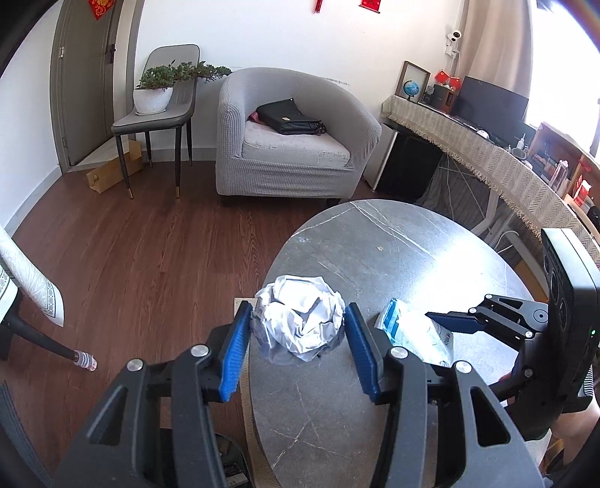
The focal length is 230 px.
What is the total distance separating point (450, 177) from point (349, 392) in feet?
5.671

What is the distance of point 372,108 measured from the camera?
134.3 cm

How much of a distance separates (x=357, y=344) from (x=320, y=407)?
0.238ft

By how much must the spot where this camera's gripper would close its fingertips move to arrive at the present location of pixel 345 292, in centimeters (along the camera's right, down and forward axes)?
(4.3, 0.4, 6.8)

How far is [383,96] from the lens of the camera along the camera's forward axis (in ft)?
4.209

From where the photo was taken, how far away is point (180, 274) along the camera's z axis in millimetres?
766

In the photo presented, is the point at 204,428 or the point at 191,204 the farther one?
the point at 191,204

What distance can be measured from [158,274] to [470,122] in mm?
2017

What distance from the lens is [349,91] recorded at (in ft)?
4.073

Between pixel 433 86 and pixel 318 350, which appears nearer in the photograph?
pixel 318 350

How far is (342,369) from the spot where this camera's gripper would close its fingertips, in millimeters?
63

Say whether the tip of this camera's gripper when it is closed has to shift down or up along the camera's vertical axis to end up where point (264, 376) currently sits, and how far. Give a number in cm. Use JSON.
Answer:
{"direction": "down", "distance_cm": 4.9}

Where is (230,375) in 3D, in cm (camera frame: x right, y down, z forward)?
(-2.4, 4.5, 7.1)

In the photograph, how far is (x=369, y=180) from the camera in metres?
1.567

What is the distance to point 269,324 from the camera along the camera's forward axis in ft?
0.315

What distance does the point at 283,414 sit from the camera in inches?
4.60

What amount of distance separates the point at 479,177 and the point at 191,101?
1497mm

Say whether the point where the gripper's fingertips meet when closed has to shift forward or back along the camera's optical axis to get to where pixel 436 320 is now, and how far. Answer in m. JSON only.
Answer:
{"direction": "forward", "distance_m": 0.042}

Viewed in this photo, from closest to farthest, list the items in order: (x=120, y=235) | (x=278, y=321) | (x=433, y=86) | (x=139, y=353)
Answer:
1. (x=278, y=321)
2. (x=139, y=353)
3. (x=120, y=235)
4. (x=433, y=86)

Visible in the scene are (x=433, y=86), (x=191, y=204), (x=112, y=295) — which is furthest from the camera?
(x=433, y=86)

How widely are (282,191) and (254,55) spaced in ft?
2.965

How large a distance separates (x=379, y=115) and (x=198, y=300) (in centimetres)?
160.8

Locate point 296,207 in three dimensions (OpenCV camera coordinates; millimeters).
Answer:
(-9, -218, 1203)

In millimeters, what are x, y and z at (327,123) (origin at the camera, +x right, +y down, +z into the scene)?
(153, -656, 1074)

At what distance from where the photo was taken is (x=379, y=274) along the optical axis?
0.730 feet

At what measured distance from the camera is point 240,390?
53.7 centimetres

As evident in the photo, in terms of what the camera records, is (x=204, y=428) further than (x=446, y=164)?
No
